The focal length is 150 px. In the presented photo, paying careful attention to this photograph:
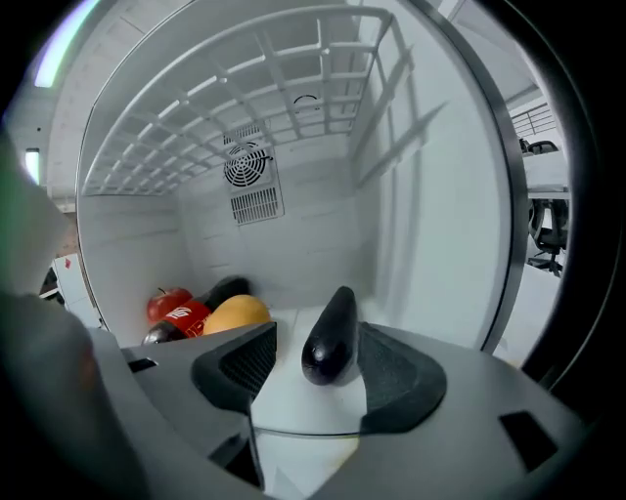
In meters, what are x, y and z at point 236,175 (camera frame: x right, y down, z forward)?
(-0.136, -0.131, 0.225)

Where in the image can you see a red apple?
(168, 301)

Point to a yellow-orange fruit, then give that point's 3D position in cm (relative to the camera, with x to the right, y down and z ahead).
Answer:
(235,314), at (-7.9, 6.5, 13.0)

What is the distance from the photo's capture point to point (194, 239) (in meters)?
0.256

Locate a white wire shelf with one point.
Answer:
(254, 107)

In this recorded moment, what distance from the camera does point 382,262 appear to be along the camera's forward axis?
0.148 metres

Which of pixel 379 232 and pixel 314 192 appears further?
pixel 314 192

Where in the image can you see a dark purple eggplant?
(331,337)

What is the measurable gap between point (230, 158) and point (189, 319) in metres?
0.258

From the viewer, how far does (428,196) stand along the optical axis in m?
0.064

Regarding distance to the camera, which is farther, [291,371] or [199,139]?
[199,139]

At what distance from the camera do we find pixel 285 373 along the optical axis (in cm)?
11.5

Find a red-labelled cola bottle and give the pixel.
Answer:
(181,320)

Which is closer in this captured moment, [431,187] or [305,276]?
[431,187]

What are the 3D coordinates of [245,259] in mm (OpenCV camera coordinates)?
(-124, 17, 255)

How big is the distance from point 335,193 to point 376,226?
0.320ft

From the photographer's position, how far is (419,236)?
80 millimetres

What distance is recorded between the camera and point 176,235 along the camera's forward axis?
229 mm

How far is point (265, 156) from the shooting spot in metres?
0.215

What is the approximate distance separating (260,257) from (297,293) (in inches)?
3.63

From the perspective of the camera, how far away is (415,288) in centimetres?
9.1

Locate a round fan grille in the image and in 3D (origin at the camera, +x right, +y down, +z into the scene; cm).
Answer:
(245, 165), at (-11.8, -14.5, 22.0)

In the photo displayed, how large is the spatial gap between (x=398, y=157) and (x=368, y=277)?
6.53 inches
